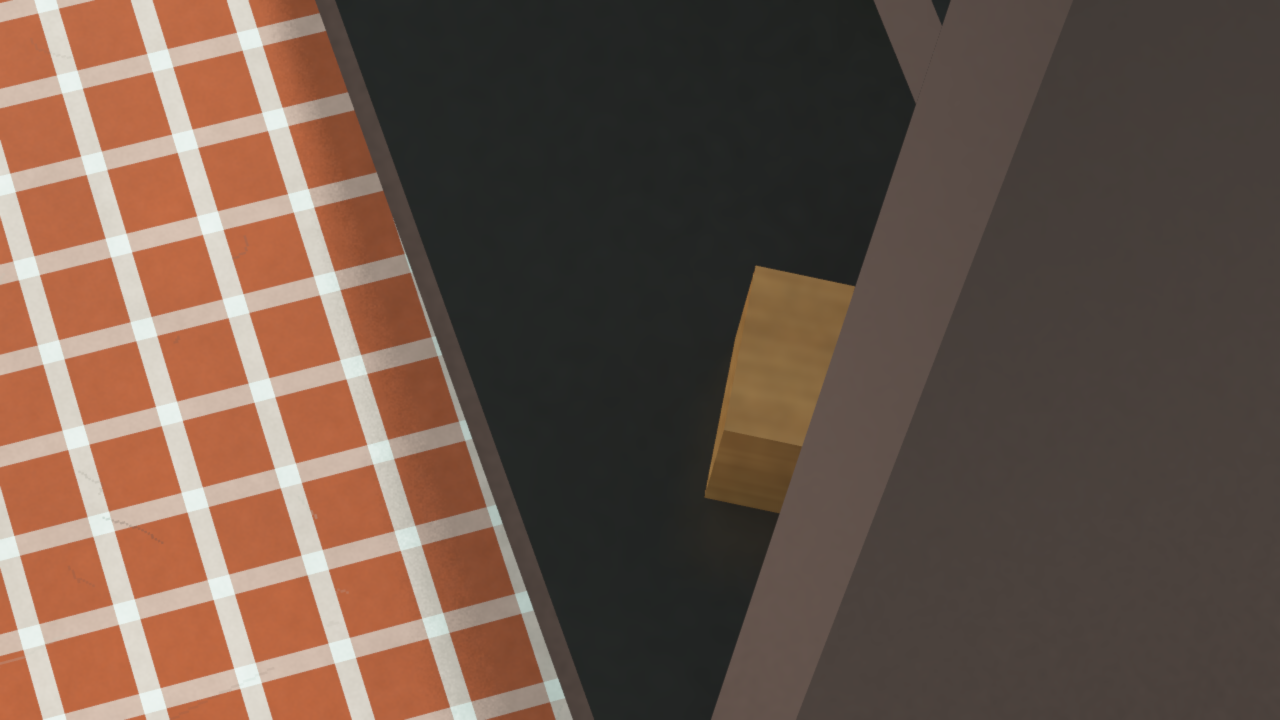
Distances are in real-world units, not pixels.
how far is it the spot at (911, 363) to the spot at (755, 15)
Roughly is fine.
0.31 metres
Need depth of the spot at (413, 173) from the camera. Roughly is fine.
0.80 metres
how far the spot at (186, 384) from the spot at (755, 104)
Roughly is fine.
0.11 metres
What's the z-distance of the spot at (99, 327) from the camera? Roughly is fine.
0.80 metres
